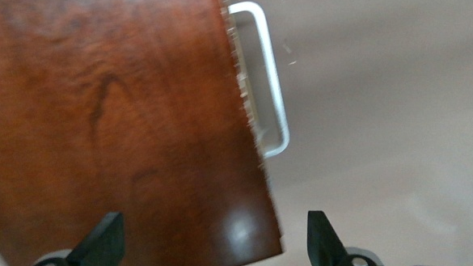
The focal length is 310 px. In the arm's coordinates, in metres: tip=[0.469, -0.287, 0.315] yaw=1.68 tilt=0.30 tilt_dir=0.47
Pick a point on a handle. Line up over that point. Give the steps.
Handle: at (251, 7)
Going straight down, the gripper lands at: (208, 126)
Offset right in the picture ≈ 0.070 m
Offset up in the picture ≈ 0.081 m
Picture right, in the arm's axes = (cos(yaw), sin(yaw)) = (cos(1.68), sin(1.68)) = (-0.109, 0.994)
Picture up, in the arm's axes = (-sin(yaw), cos(yaw)) = (-0.994, -0.109)
Move = offset right · picture right + offset up · picture up = 0.070 · (-0.109, 0.994) + 0.081 · (-0.994, -0.109) = (-0.088, 0.061) m
New position = tip + move = (0.469, -0.287) + (-0.088, 0.061) = (0.381, -0.226) m
Distance to move = √((-0.088)² + 0.061²) = 0.107 m
Lined up already (within 0.02 m)? 0.107 ≥ 0.02, so no
